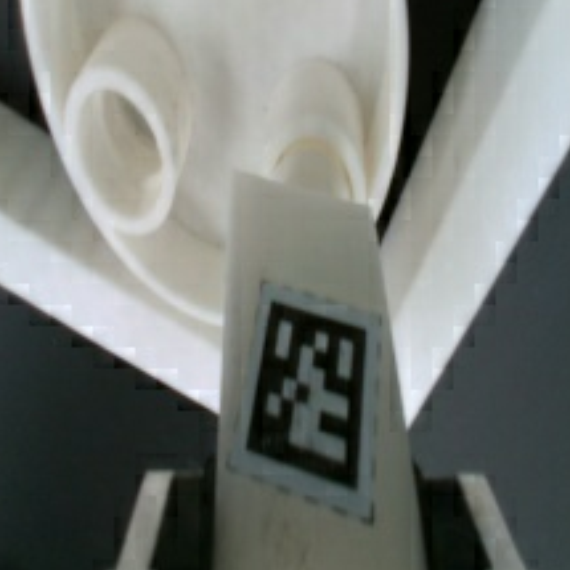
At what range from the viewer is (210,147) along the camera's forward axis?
0.150 meters

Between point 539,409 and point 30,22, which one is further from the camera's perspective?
point 539,409

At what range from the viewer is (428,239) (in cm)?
12.4

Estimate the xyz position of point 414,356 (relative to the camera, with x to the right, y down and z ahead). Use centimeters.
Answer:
(4.3, 1.3, 13.9)

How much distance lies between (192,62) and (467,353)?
128 millimetres

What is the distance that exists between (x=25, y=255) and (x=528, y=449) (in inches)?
8.45

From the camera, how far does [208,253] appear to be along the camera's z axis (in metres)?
0.158

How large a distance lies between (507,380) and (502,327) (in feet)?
0.061

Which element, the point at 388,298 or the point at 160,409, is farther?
the point at 160,409

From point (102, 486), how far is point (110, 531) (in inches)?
1.12

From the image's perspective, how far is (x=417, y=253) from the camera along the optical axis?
0.129 metres

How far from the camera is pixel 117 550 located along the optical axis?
0.275 metres

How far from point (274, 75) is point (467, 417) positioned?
0.125m

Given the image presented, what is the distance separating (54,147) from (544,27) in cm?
16.1

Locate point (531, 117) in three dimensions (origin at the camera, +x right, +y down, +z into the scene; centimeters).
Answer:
(6.2, -2.4, 10.5)

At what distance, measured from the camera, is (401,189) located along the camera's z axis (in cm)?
15.1

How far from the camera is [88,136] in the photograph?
0.436 feet

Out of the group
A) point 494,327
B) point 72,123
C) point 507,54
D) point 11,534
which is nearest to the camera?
point 507,54

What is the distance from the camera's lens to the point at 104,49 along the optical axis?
0.125m

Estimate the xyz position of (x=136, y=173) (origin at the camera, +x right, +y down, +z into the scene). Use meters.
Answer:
(-0.051, -0.021, 0.143)

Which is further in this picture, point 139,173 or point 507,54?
point 139,173

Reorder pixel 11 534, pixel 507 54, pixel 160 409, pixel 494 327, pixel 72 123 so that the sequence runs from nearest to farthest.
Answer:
pixel 507 54, pixel 72 123, pixel 494 327, pixel 160 409, pixel 11 534

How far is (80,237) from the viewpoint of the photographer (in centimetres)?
14.9
